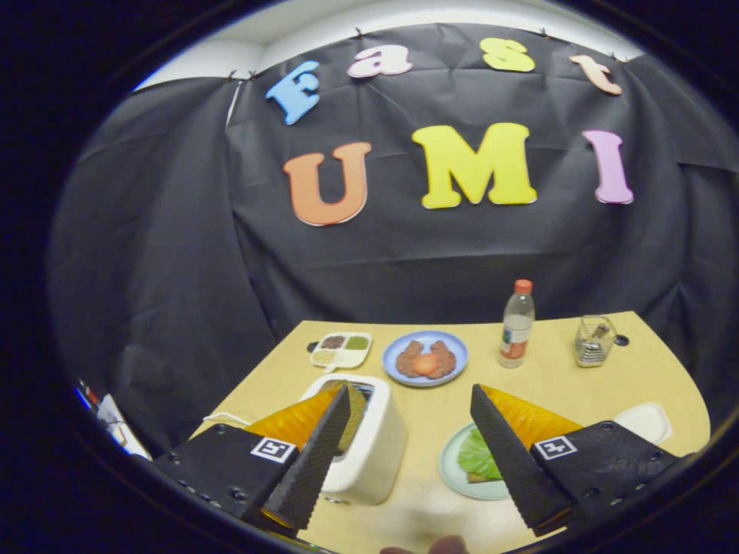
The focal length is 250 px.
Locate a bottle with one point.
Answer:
(516, 324)

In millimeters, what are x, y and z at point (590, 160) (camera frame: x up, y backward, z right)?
(451, -458, 677)

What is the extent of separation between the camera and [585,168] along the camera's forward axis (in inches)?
18.84

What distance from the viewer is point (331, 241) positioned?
843 mm

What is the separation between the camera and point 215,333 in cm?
74.5

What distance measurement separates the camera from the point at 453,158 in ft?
2.123

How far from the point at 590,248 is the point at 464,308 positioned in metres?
0.514

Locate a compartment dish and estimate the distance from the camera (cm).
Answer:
[340, 349], 65.0 cm

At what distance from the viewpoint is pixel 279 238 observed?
85.3cm

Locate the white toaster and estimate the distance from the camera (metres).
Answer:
[375,454], 0.209 metres

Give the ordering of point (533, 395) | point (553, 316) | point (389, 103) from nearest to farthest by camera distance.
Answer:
point (533, 395) → point (389, 103) → point (553, 316)

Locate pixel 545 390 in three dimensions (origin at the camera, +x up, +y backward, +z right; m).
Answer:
(-0.270, -0.356, 0.344)

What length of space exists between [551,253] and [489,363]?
462mm

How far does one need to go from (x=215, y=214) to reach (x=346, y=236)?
51.2 cm

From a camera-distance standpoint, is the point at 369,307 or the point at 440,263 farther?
the point at 369,307

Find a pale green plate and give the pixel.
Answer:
[452, 475]

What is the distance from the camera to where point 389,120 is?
65.6 centimetres

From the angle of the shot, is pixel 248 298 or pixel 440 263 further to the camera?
pixel 248 298

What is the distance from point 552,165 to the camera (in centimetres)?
53.4

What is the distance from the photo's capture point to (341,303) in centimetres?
90.3

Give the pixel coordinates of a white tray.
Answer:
(643, 422)

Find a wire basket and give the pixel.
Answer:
(595, 342)

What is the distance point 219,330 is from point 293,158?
74.8 cm
